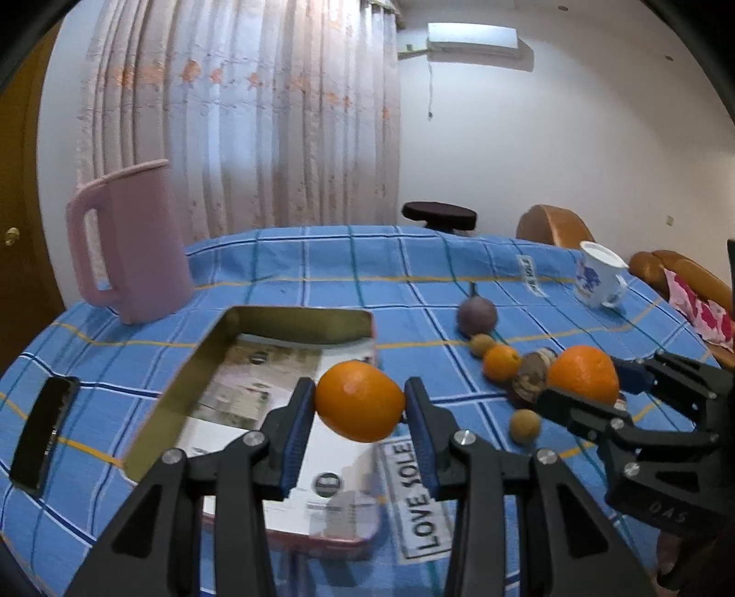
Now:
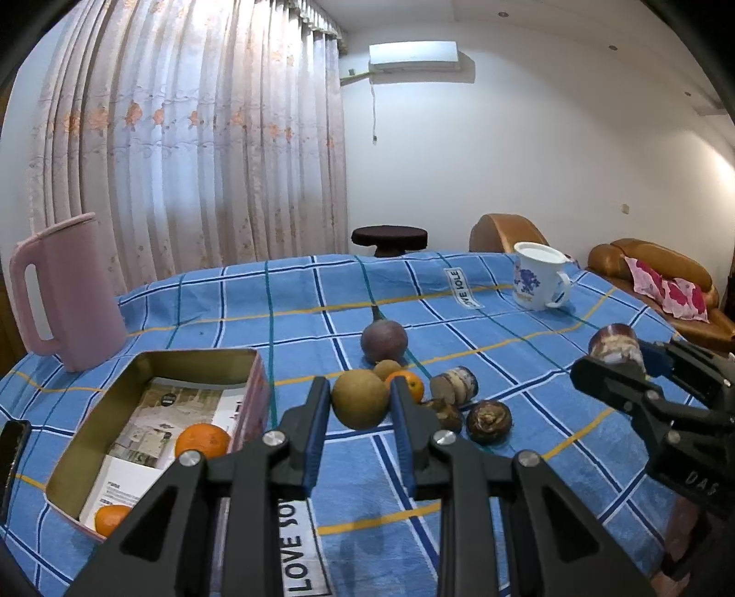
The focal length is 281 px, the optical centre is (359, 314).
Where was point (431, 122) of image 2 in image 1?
[487, 105]
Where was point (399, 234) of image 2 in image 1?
[450, 213]
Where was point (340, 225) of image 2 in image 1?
[390, 197]
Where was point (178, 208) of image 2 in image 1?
[233, 166]
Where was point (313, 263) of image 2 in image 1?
[398, 233]
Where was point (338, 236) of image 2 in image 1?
[388, 207]
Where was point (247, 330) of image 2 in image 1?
[335, 292]
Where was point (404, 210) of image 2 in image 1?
[454, 189]
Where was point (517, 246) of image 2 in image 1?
[583, 244]
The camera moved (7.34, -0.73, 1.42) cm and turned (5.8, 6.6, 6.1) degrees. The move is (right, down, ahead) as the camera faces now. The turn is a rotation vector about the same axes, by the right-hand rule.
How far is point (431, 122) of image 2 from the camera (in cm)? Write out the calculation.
Match in image 1: (487, 105)
Lens distortion: too large to triangulate
Depth by eye ≈ 202.6 cm
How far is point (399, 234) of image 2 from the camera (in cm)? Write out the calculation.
Match in image 1: (450, 213)
Lens distortion: too large to triangulate
Depth by eye ≈ 208.3 cm
